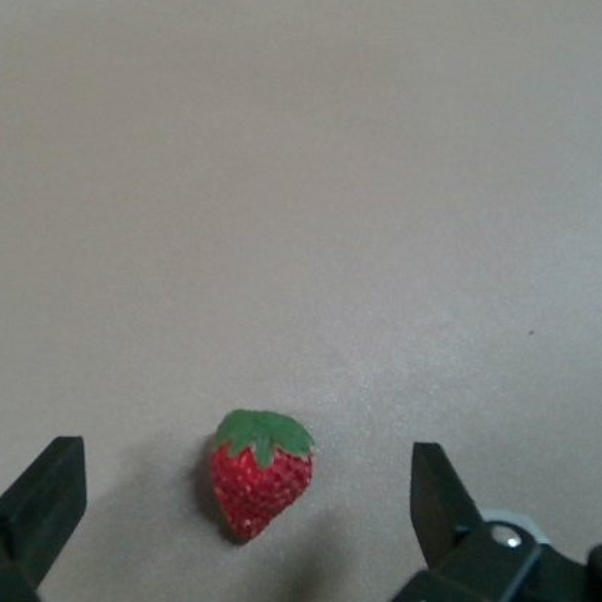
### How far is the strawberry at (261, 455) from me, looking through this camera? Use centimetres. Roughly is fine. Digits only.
16

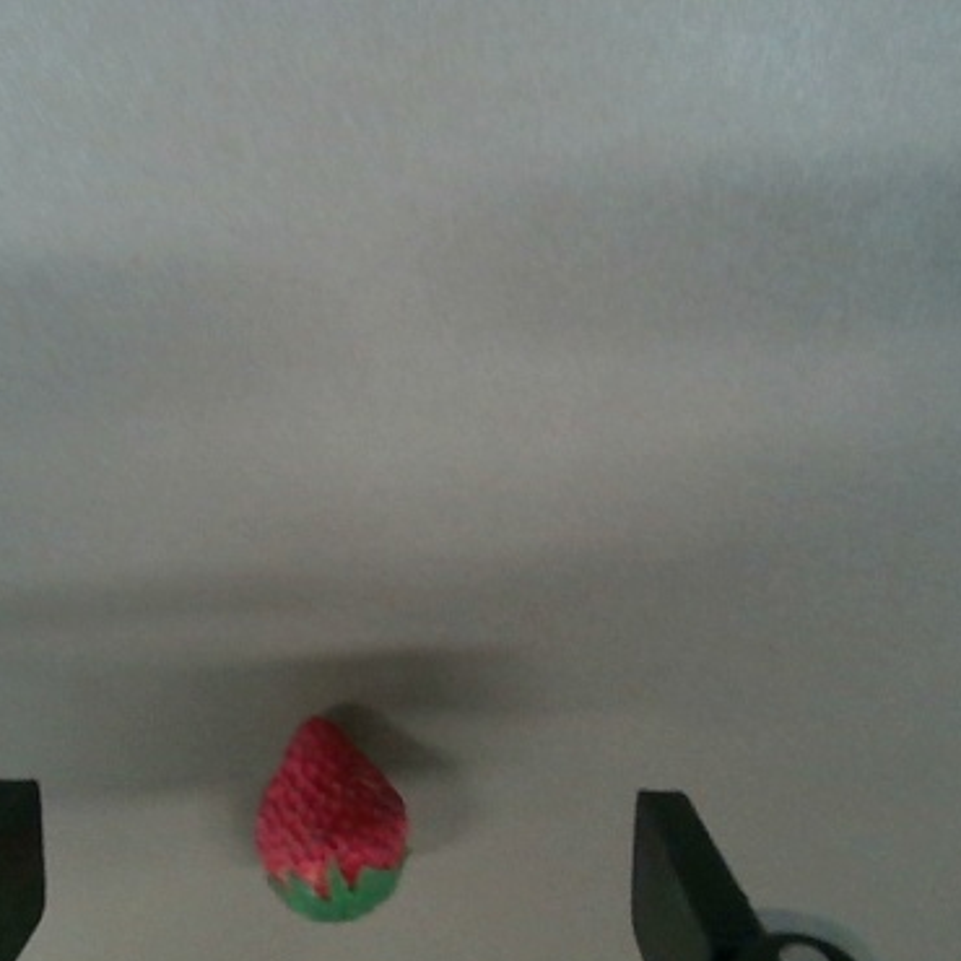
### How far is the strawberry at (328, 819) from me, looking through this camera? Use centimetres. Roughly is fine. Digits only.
20

